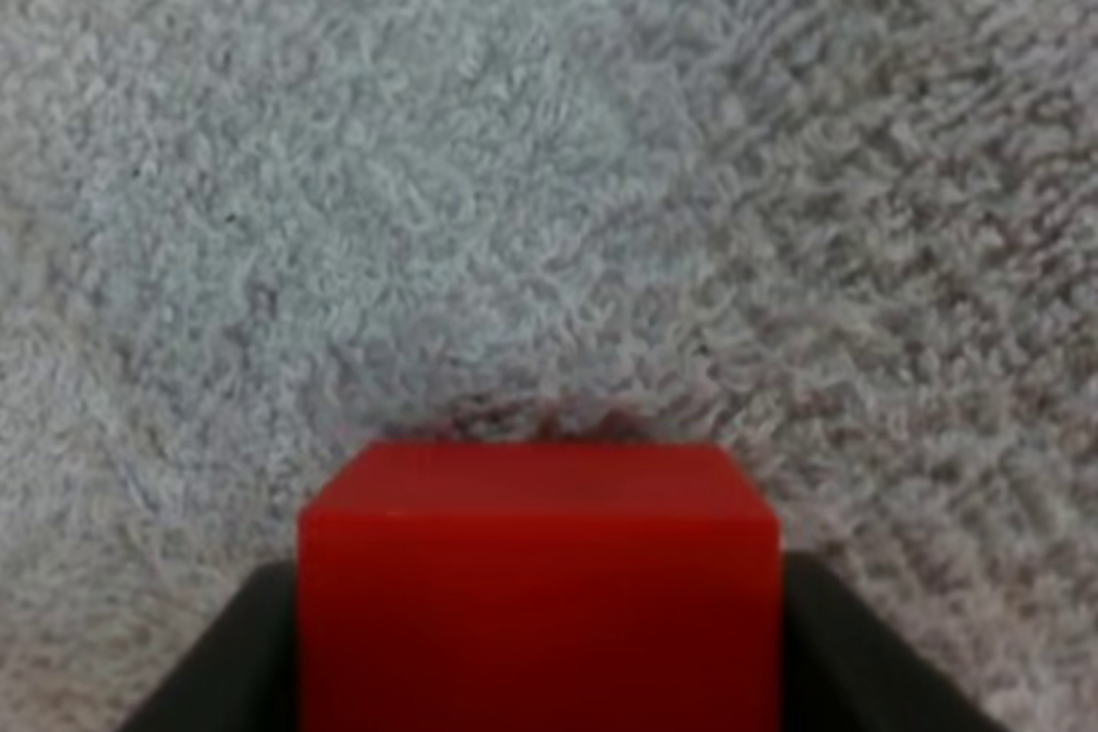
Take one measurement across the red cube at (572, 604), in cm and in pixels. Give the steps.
Actual span ≈ 3.7 cm
Opposite edges: (300, 604), (779, 604)
Apparent span = 779 - 300 = 479 px
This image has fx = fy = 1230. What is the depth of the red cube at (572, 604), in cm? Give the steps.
Distance from the camera = focal length · actual span / apparent span = 1230 · 3.7 / 479 = 9.5 cm
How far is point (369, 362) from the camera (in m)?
0.14
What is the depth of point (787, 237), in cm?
13.0
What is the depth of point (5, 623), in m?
0.14
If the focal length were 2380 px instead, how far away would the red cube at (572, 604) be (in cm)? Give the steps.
Distance from the camera = focal length · actual span / apparent span = 2380 · 3.7 / 479 = 18.4 cm
